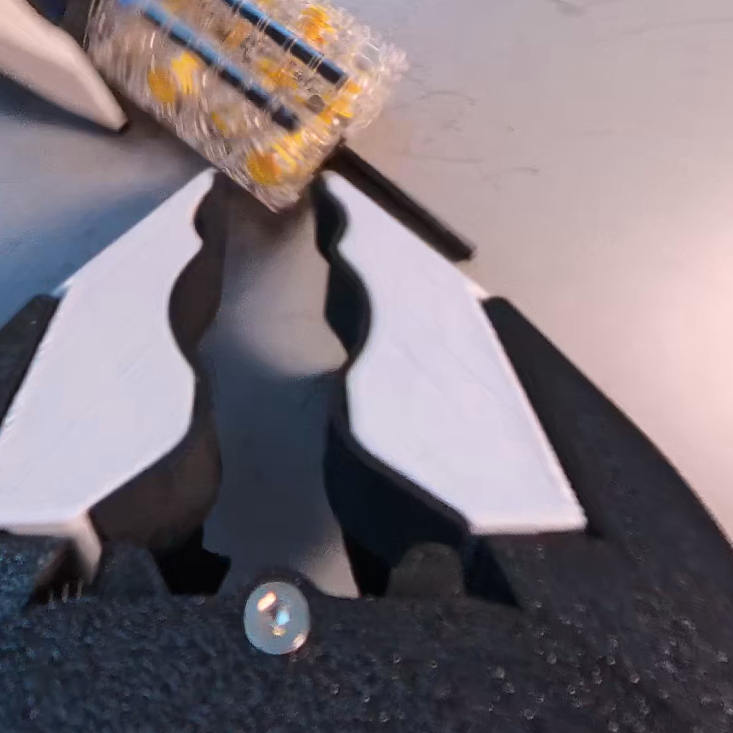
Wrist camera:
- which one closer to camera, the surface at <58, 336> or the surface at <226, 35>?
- The surface at <58, 336>.
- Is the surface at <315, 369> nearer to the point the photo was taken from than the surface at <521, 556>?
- No.
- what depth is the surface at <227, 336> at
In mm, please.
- Roughly 148 millimetres.
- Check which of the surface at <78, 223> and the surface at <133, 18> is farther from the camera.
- The surface at <78, 223>.
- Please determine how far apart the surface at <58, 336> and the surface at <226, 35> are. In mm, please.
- Roughly 85 millimetres.
